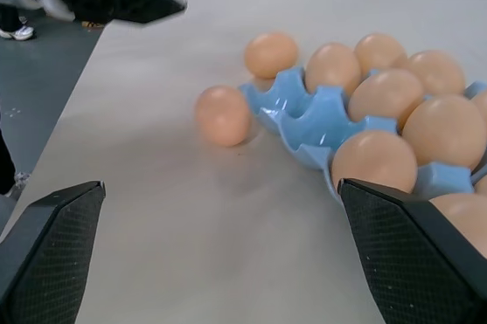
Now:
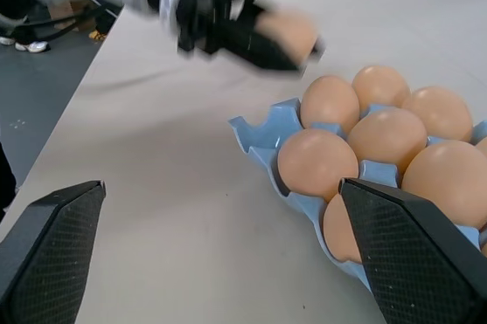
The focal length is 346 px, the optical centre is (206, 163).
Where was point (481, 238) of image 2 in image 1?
[473, 178]
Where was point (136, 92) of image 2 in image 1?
[144, 66]
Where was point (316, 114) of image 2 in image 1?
[320, 79]
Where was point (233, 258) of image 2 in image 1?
[247, 208]
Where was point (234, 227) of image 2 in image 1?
[247, 182]
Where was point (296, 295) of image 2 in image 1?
[307, 237]
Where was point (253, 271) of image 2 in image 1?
[266, 218]
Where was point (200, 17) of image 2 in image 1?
moved
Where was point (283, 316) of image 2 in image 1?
[296, 254]
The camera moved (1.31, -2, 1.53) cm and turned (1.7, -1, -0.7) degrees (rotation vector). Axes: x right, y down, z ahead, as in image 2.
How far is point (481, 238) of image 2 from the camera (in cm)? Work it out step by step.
Same point in image 1: (473, 178)
Lens distortion: too large to triangulate
Estimated depth ≈ 16.5 cm
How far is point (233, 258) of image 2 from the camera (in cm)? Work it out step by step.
Same point in image 1: (247, 208)
Lens distortion: small
Without the rotation = (247, 208) rotated by (-1.7, 1, 0.7) degrees = (253, 219)
Disparity in y = 219 - 258 = -39 px
Pixels from centre = 219 - 163 = 56 px
Depth = (focal length · move down - pixels from centre · move ahead) / disparity = (346 · (-2) - 56 · 1.53) / (-39) = (-692 - 85.68) / (-39) = -777.68 / (-39) = 19.9 cm
